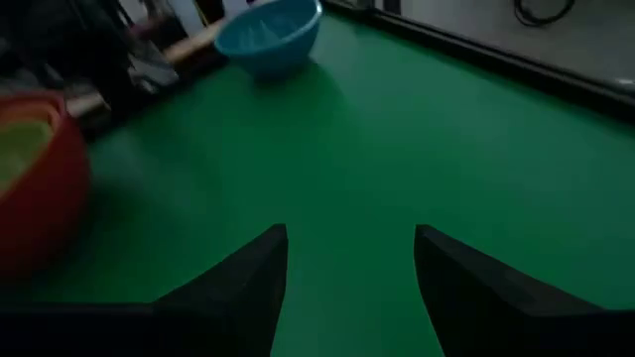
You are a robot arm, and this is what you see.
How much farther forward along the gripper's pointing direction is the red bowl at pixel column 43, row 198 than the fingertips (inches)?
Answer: 6.2 in.
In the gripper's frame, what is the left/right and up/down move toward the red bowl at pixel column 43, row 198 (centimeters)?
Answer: 25.3 cm to the left and 5.7 cm down.
